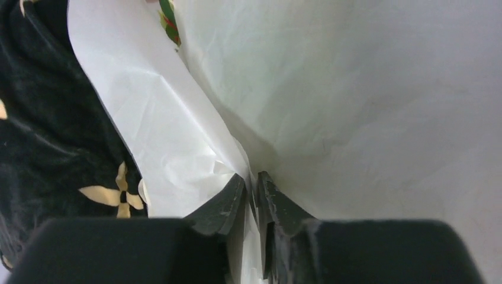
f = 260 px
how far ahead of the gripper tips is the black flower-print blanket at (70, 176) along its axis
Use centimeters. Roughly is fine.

16 cm

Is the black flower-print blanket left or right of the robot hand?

left

